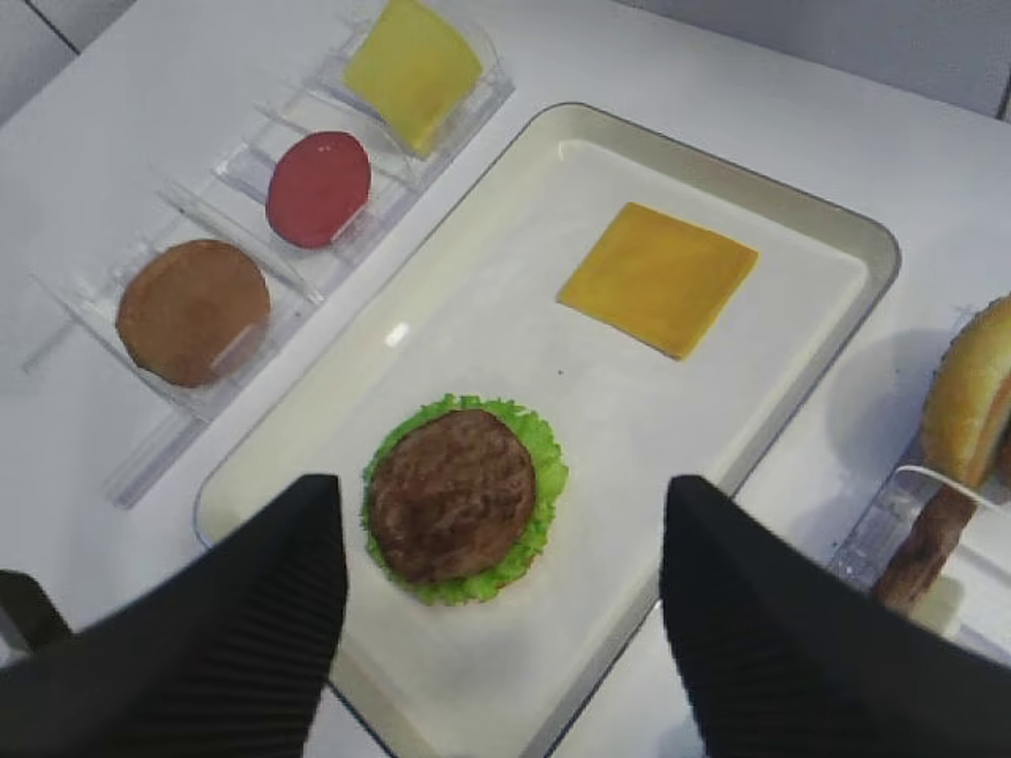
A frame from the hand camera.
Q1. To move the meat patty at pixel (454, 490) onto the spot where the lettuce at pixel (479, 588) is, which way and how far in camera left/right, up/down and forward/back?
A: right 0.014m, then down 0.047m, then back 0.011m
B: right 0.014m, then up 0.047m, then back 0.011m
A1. A

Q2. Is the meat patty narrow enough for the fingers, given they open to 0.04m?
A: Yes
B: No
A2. B

